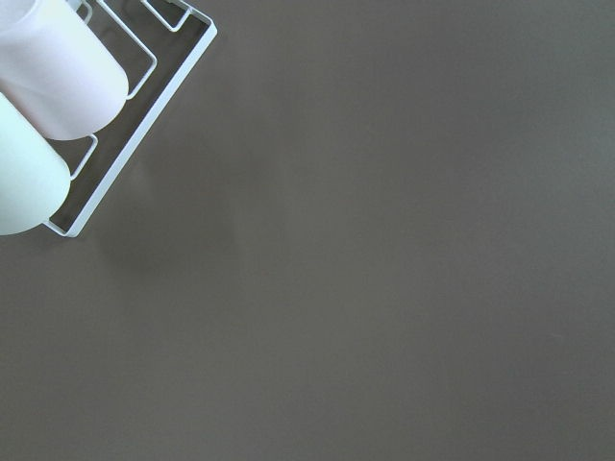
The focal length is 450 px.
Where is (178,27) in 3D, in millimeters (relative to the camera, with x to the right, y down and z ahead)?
(-117, -186, 404)

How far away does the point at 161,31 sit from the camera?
40.7 cm

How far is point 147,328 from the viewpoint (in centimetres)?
39.4

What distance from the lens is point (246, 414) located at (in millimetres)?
376

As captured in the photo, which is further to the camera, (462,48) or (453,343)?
(462,48)

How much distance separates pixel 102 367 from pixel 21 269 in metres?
0.120

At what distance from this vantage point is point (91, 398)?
15.31 inches

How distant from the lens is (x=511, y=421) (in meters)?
0.359

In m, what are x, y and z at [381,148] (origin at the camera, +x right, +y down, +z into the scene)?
(0.066, -0.076, 0.401)

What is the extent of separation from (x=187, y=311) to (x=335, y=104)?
9.05 inches

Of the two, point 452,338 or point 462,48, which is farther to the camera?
point 462,48

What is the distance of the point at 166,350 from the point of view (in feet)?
1.279

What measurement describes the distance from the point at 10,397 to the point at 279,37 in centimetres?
40.9

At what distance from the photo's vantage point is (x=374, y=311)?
380 millimetres

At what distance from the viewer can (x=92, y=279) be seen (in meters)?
0.404

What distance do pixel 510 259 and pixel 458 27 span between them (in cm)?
21.8

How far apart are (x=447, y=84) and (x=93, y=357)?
40.0 centimetres

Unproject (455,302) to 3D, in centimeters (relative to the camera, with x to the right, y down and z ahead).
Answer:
(12.4, 5.8, 37.6)

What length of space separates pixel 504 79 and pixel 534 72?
1.10 inches

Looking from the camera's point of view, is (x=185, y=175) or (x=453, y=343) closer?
(x=453, y=343)

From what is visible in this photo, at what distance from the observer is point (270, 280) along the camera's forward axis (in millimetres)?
391
